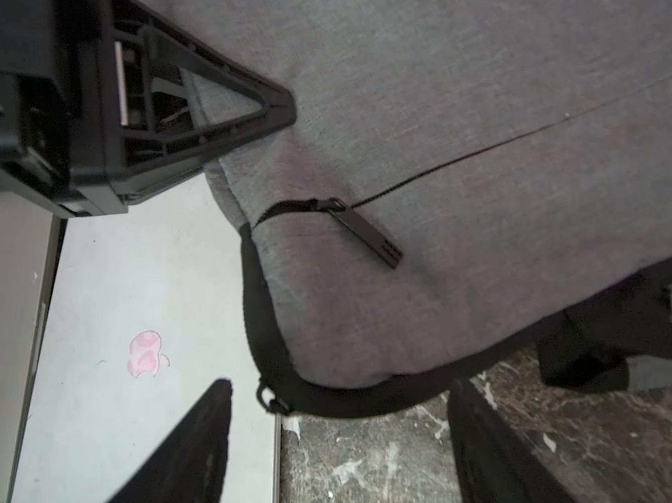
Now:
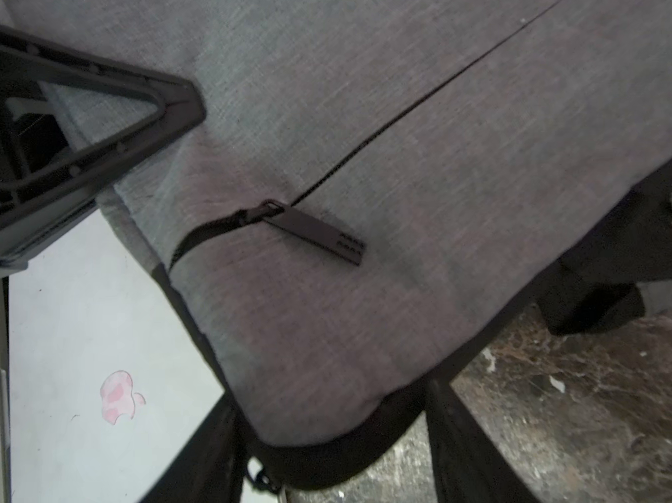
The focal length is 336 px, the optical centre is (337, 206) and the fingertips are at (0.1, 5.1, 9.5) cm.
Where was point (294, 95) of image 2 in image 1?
[370, 124]
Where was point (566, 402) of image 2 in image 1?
[555, 461]
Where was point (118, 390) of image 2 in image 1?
[146, 348]
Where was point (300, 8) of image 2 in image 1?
[390, 62]
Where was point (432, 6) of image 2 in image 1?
[495, 86]
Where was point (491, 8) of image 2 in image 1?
[543, 98]
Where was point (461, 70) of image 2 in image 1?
[509, 140]
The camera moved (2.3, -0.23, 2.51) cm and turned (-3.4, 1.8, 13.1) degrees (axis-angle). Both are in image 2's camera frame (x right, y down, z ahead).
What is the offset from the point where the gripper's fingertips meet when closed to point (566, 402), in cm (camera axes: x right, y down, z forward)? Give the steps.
Match in image 1: (555, 461)
Lens distortion: small, but non-square pixels can throw off triangulation
Estimated depth ≈ 16.5 cm
Right of the camera ≈ 11.3 cm
Down from the camera ≈ 9.0 cm
Offset = (right, down, depth) − fingertips = (11.3, 9.0, 16.5) − (0.1, 5.1, 9.5) = (11.2, 3.9, 7.0) cm
Between the fingers? no
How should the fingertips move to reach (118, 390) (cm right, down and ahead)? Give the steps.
Match in image 1: (146, 348)
Lens distortion: small
With the camera's turn undone = (146, 348) rotated by (3.4, -1.8, -13.1) degrees = (172, 367)
Parallax in x = 172 − 118 = 54 px
Pixels from centre = 172 − 337 = -165 px
Depth = (focal length × move right − pixels from centre × move ahead) / parallax = (336 × 2.3 − (-165) × 2.51) / 54 = (772.8 − (-414.15)) / 54 = 1186.95 / 54 = 22.0 cm
Right of the camera ≈ -14.4 cm
Down from the camera ≈ 11.2 cm
Offset = (right, down, depth) − fingertips = (-14.4, 11.2, 22.0) − (0.1, 5.1, 9.5) = (-14.5, 6.1, 12.5) cm
Between the fingers? no
